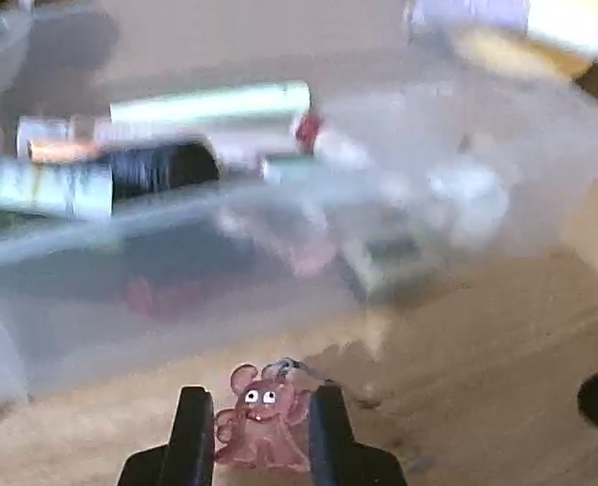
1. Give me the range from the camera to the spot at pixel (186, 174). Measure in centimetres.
17.4 cm
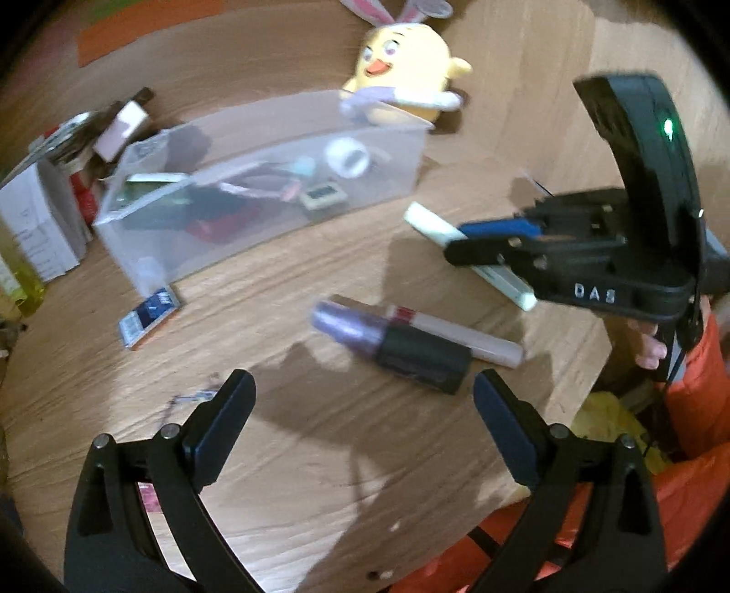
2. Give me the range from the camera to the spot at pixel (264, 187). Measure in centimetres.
16.8 cm
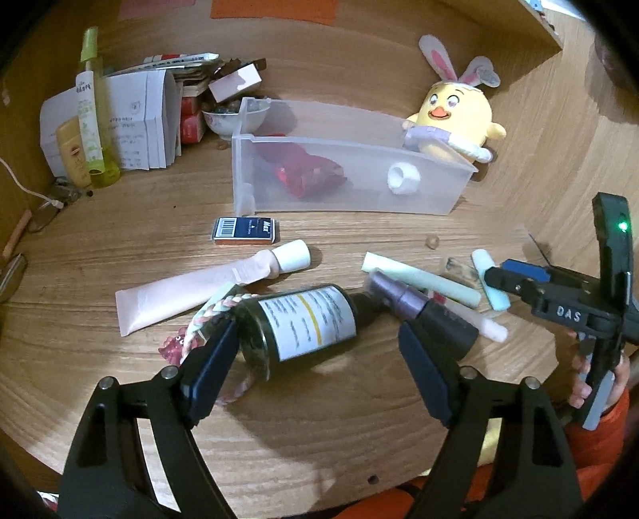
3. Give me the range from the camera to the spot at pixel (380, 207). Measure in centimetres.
24.8 cm
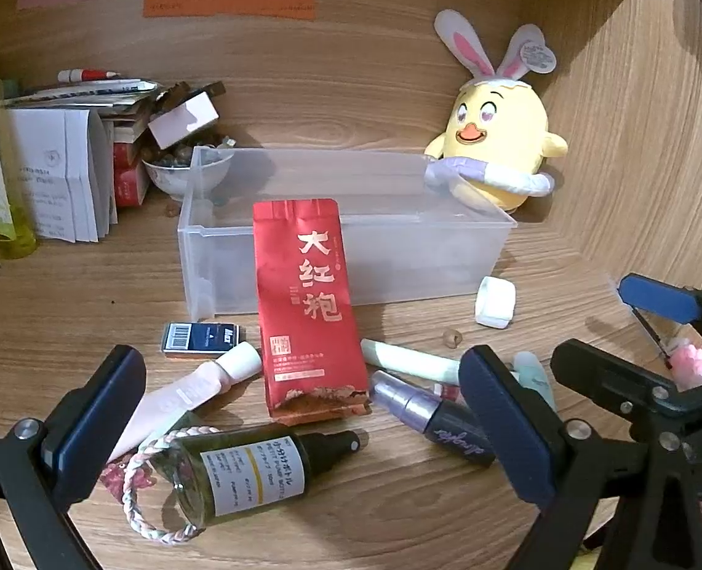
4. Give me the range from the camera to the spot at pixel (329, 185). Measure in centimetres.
39.0 cm
